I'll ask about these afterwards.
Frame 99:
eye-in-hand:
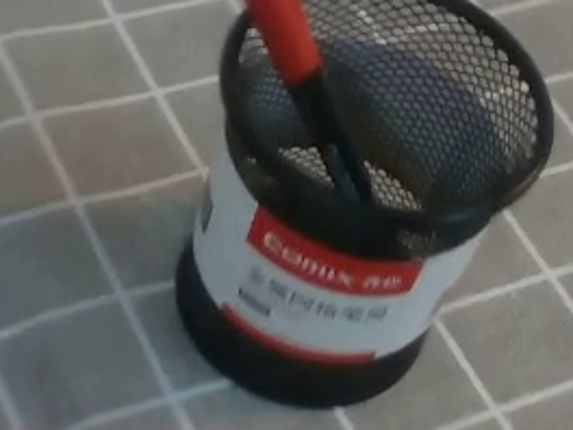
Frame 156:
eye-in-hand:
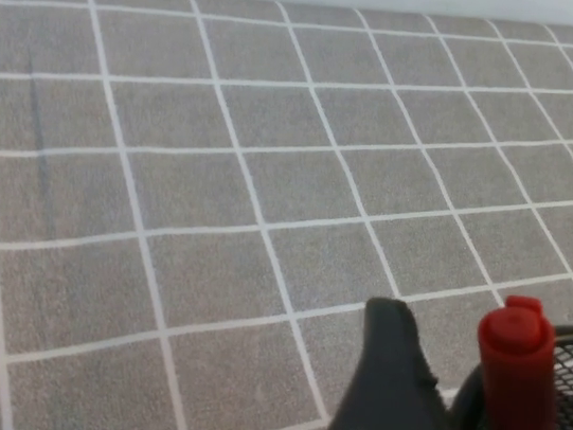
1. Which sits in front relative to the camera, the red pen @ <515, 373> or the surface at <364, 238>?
the red pen @ <515, 373>
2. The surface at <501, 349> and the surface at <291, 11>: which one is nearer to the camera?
the surface at <501, 349>
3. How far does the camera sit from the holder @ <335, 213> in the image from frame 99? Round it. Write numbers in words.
thirteen inches
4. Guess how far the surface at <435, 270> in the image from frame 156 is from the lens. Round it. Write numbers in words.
eleven inches
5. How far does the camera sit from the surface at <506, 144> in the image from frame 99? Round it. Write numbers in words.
fourteen inches
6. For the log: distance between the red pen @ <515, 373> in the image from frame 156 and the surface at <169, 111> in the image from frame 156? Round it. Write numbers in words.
eight inches
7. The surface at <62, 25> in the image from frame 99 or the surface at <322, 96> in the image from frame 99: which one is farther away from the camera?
the surface at <62, 25> in the image from frame 99
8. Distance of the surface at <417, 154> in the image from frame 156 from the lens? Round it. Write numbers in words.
twelve inches
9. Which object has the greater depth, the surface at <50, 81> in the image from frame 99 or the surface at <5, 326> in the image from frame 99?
the surface at <50, 81> in the image from frame 99
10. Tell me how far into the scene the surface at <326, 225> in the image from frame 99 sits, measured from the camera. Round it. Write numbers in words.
thirteen inches
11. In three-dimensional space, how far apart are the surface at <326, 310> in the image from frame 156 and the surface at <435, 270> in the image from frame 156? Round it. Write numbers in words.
two inches
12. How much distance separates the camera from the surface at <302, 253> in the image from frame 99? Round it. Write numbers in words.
fourteen inches
